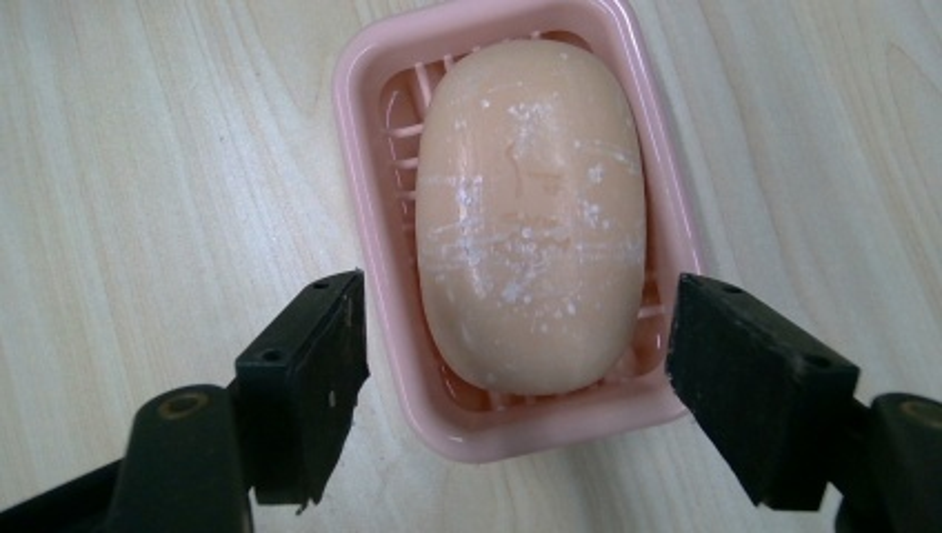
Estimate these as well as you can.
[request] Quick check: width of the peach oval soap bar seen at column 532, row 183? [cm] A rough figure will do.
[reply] 6cm
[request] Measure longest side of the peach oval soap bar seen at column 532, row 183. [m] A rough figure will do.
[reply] 0.09m
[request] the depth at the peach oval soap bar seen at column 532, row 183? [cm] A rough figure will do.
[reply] 12cm
